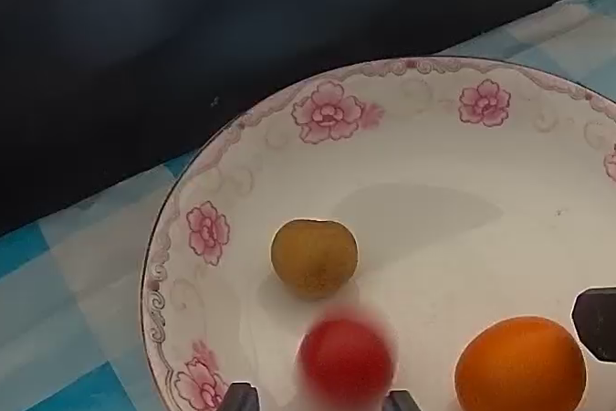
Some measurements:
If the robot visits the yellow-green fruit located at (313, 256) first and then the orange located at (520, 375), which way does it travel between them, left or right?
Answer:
right
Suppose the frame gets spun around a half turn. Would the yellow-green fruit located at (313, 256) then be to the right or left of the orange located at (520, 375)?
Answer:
right
